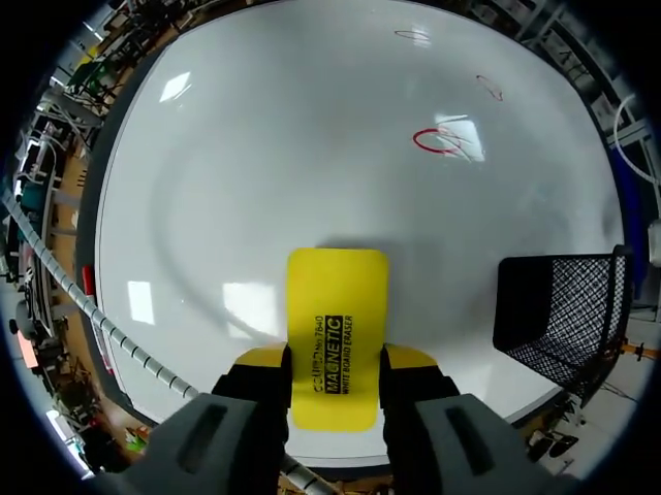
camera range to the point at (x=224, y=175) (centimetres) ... 13
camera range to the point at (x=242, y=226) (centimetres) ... 13
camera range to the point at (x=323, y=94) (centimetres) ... 14
